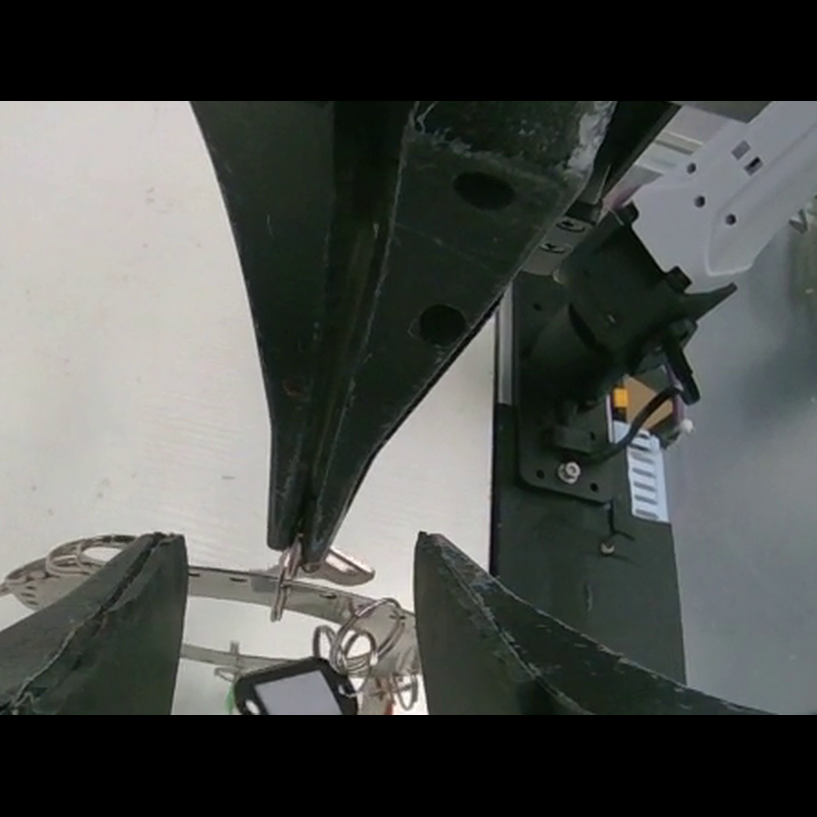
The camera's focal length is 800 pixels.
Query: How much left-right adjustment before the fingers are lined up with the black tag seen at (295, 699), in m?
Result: Should be 0.001 m left.
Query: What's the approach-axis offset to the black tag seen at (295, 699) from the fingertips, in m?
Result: About 0.012 m, forward only.
